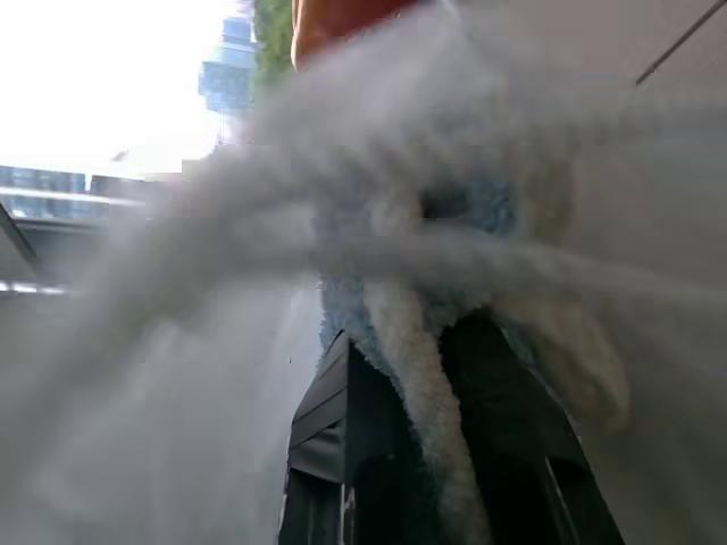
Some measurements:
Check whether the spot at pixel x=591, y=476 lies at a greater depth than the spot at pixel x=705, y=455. No.
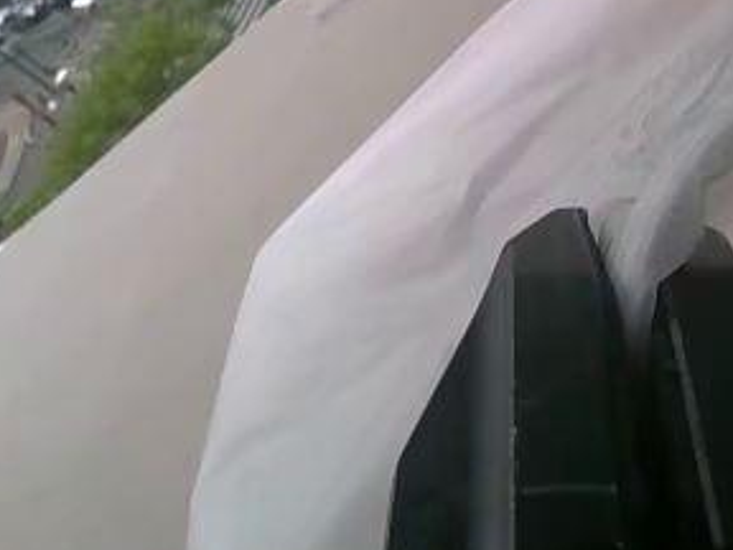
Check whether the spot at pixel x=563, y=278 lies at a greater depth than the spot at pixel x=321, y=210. No.
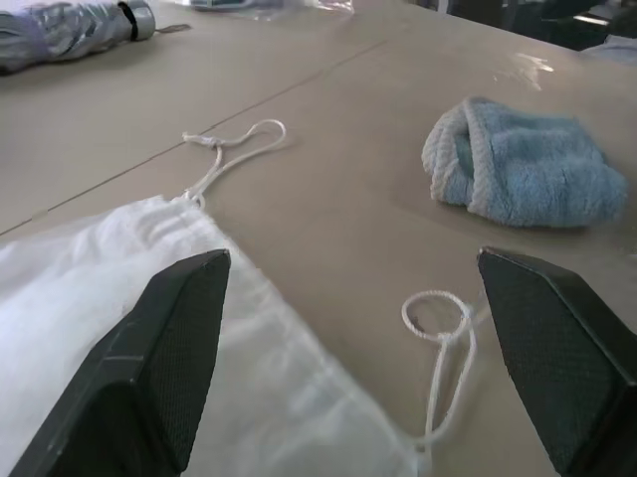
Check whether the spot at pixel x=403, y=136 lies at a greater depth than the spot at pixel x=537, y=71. No.
